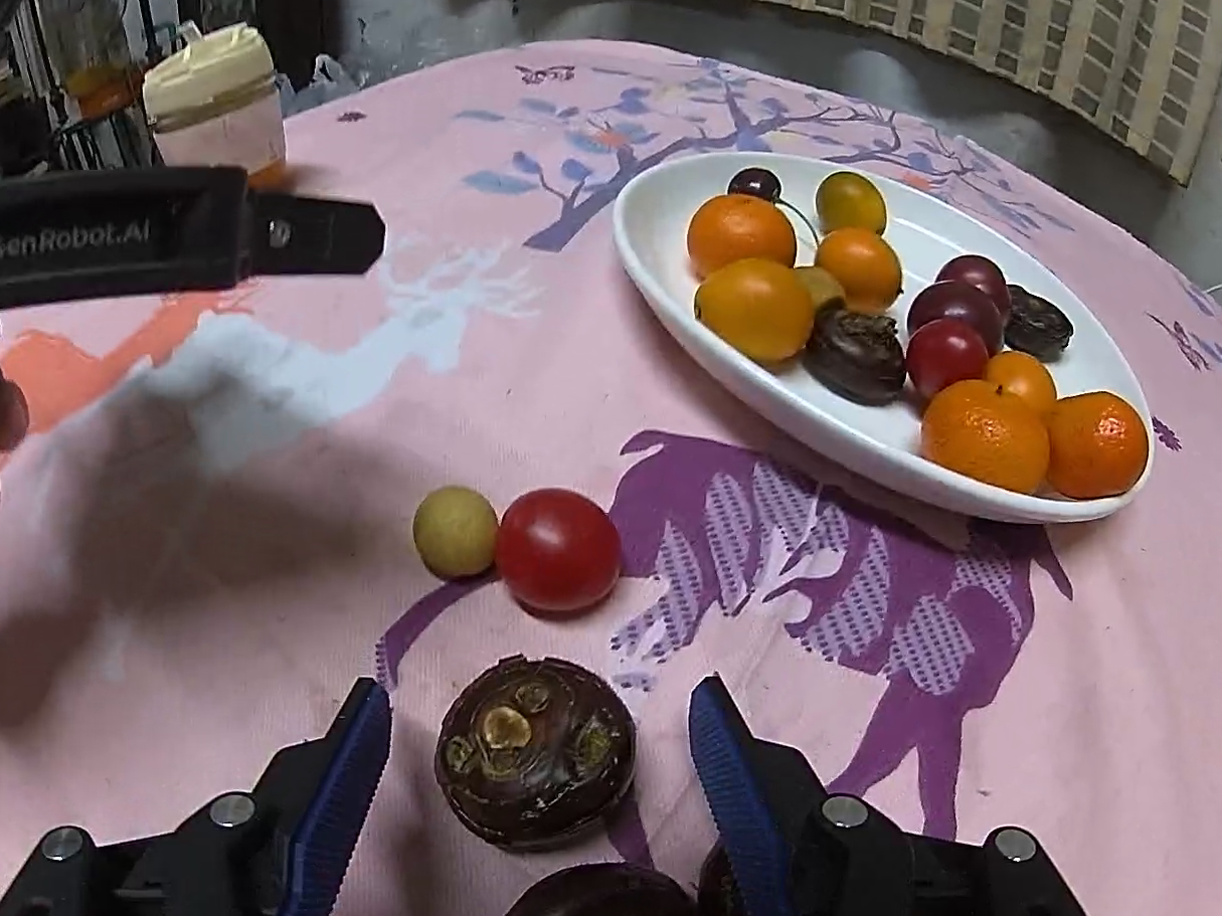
Which would the camera see as farther away: the red tomato or the cream lid?
The cream lid.
Compute the depth of the white oval plate in camera coordinates.
Around 9.6 in.
Find the distance between the small yellow fruit and the camera.
Around 6.0 in.
I'm curious how wide the small yellow fruit is.
Around 0.9 in.
What is the distance between the red tomato at column 556, row 548 and the white oval plate at column 650, row 196, measured point to point?
Around 7.4 in.
